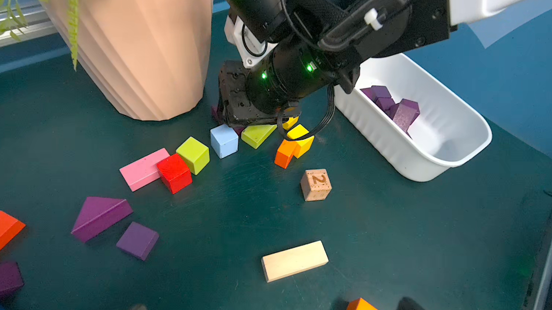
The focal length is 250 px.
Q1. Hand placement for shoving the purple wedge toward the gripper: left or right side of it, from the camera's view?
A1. Left

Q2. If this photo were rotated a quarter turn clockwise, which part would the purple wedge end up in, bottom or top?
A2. Top

